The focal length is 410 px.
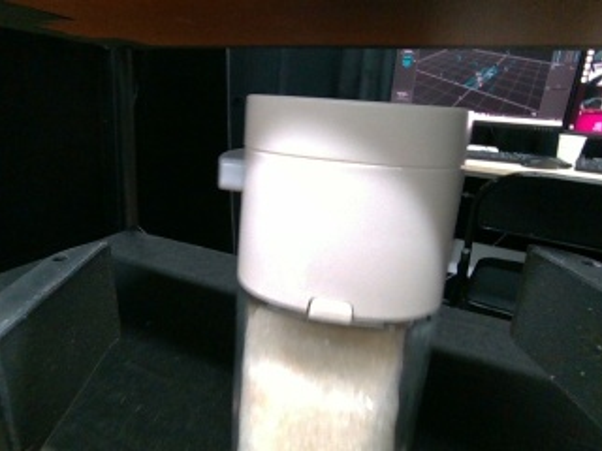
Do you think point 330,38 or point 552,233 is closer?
point 330,38

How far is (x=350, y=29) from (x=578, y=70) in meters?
1.401

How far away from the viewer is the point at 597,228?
0.890 metres

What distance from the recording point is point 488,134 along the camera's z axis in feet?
4.979

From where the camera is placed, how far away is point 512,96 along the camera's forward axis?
4.621ft

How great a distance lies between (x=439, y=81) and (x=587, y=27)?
4.409 ft

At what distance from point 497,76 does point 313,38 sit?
134.6 centimetres

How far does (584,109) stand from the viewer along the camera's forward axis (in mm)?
1330

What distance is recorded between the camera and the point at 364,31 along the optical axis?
0.839 feet

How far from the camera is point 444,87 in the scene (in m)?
1.458

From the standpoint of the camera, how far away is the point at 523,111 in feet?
4.628

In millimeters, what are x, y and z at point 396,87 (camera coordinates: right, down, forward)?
(341, -501, 1500)

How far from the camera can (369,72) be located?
1667 millimetres

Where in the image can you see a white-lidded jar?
[343, 282]

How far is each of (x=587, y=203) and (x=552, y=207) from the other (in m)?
0.062

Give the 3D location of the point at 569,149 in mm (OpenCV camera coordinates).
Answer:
(833, -238, 1321)
